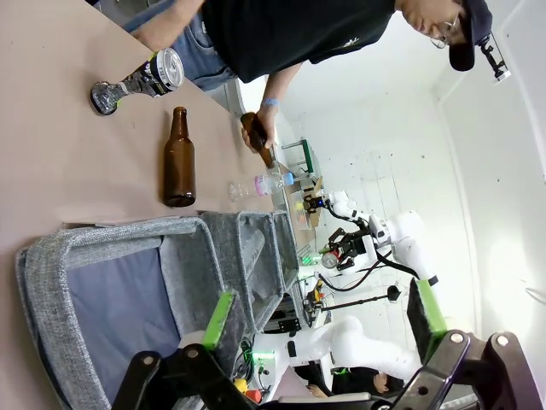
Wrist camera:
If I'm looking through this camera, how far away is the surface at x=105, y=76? Around 387 mm.
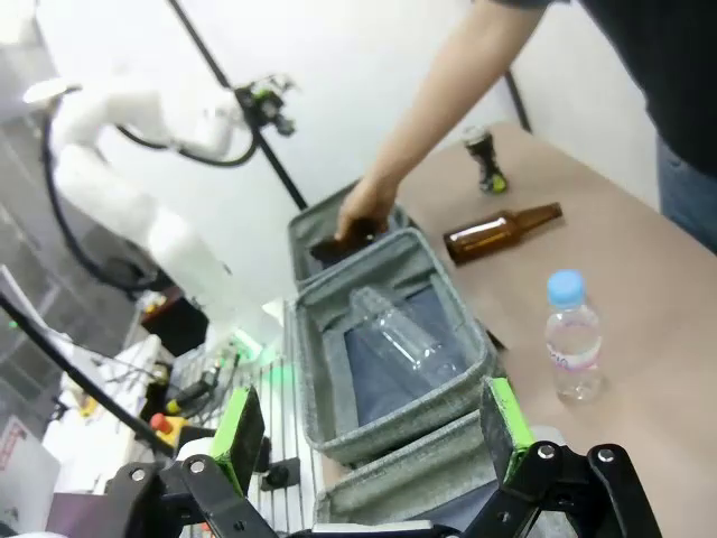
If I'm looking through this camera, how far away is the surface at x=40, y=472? Around 738 mm.
